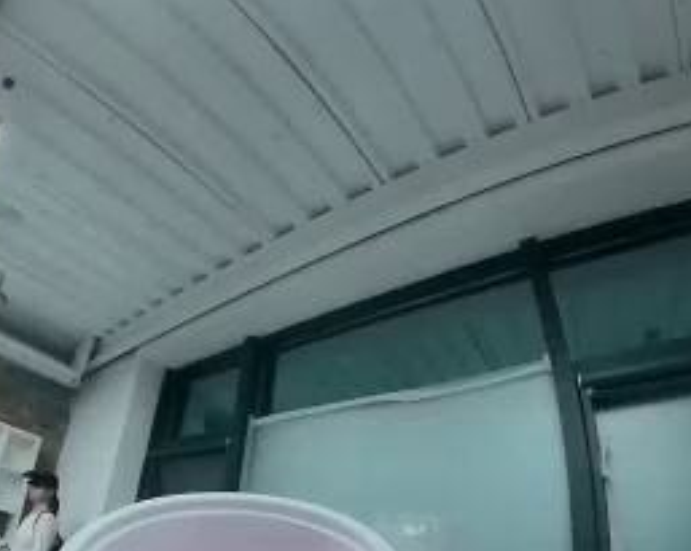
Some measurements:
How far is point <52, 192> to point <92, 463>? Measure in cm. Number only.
188.5
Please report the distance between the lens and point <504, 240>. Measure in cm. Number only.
196.7
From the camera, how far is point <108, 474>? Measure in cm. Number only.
211.6
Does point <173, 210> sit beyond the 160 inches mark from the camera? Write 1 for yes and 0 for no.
0
